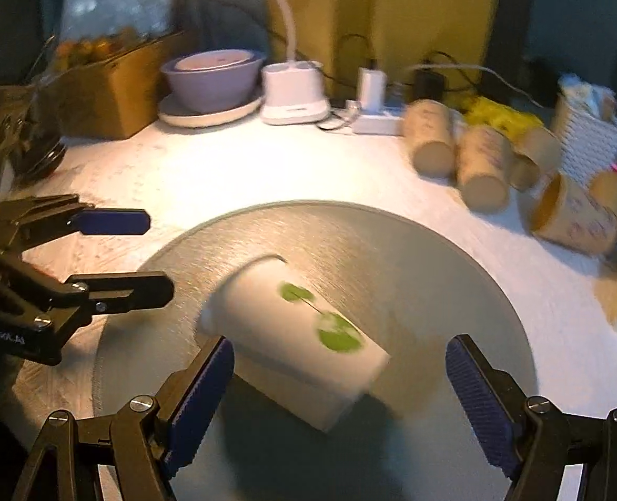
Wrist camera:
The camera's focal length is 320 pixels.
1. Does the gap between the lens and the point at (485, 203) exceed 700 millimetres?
No
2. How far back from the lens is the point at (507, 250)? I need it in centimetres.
Roughly 26.5 centimetres.
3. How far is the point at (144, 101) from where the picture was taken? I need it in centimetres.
It's 42.8 centimetres away.
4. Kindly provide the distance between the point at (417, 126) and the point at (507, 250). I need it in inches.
Around 6.9 inches.
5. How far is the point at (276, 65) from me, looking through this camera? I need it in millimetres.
451 millimetres from the camera.
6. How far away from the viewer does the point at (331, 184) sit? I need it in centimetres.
33.9 centimetres, roughly.
